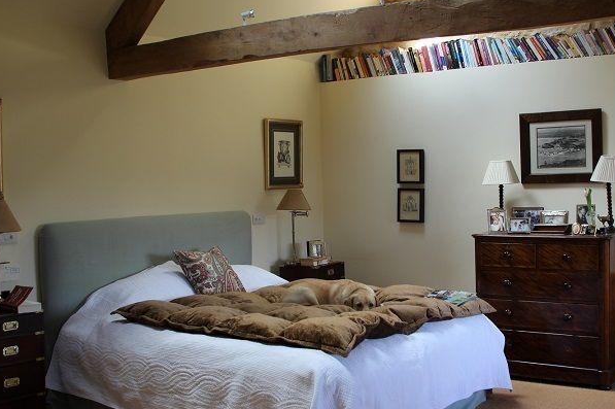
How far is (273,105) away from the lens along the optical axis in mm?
6997

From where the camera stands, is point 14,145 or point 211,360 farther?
point 14,145

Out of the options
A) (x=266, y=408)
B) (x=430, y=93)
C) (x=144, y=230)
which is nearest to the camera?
(x=266, y=408)

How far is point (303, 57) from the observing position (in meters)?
7.27

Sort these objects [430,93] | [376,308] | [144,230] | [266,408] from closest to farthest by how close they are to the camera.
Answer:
[266,408], [376,308], [144,230], [430,93]

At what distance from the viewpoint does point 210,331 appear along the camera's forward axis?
4503 mm

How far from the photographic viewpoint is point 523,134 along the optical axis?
628 cm

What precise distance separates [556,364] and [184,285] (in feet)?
8.87

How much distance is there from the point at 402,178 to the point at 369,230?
1.96 feet

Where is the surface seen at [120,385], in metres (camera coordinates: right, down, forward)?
(-1.07, 1.03, 4.64)

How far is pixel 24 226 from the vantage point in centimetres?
518

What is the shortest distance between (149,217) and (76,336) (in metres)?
1.14

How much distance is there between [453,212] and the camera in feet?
22.1

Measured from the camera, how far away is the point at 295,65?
7255mm

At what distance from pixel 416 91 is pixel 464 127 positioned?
56 centimetres

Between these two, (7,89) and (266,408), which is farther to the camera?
(7,89)

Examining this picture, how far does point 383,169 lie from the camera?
23.4 ft

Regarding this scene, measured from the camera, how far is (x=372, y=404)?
3.92m

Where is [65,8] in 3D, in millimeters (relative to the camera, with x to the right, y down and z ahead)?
(-1573, -1276, 5403)

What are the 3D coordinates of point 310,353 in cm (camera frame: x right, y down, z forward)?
(2, 73, 394)

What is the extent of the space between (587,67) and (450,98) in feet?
3.86

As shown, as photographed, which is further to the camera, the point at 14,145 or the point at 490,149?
the point at 490,149

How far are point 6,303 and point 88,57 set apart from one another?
1835 mm
